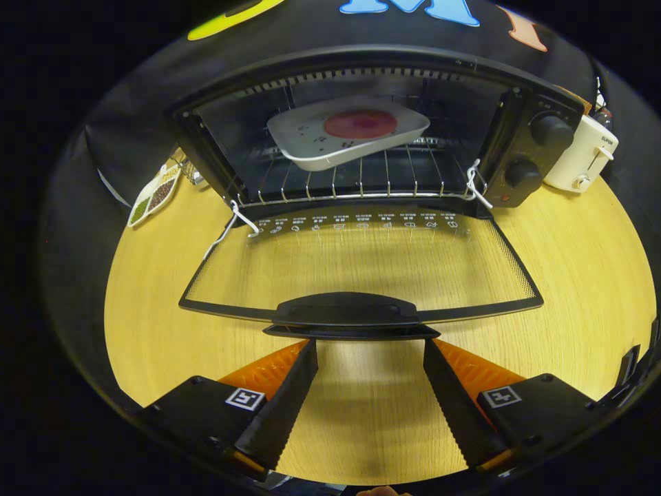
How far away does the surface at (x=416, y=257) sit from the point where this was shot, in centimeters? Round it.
19 centimeters
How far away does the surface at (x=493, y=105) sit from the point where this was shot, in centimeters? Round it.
10 centimeters
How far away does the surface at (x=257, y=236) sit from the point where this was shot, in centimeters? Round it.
24 centimeters
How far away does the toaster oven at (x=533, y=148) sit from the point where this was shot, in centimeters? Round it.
11 centimeters
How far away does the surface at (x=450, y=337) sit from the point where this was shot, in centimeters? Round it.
14 centimeters
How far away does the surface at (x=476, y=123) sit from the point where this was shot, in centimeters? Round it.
14 centimeters
